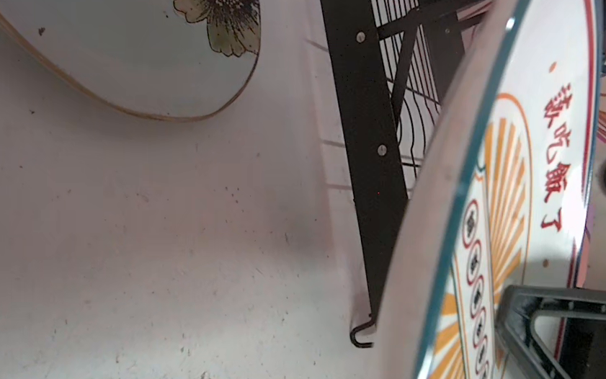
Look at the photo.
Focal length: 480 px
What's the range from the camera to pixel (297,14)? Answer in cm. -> Roughly 44.0 cm.
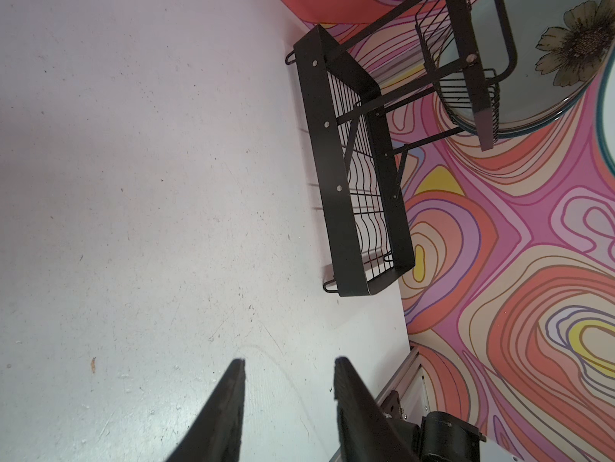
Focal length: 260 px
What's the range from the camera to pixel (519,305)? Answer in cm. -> Roughly 60.1 cm.
